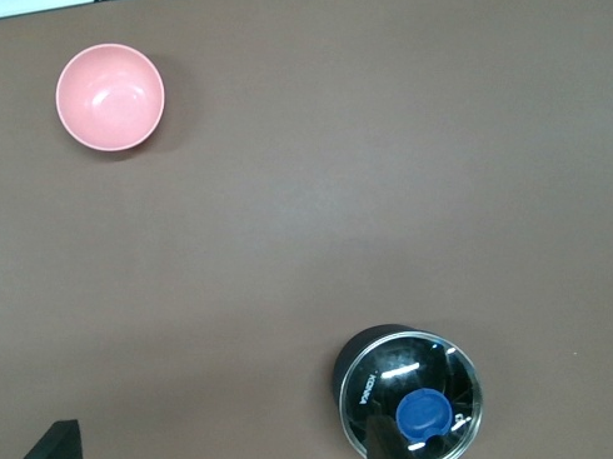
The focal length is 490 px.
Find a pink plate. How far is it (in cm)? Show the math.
Pixel: (110, 91)
Opposite edges: (56, 97), (164, 97)
Size in the image = 164 − 56 = 108 px
Real size ≈ 13.7 cm
Distance from the camera = focal length × real size ÷ size in the image = 490 × 13.7 ÷ 108 = 62.2 cm
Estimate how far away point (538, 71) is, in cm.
65.1
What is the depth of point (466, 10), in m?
0.65
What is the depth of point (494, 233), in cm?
65.4
